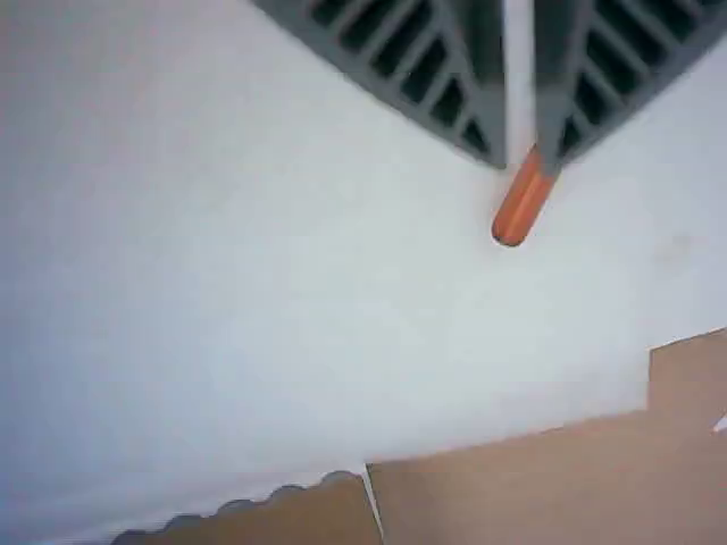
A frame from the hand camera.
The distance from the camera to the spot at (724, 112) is 226 millimetres.
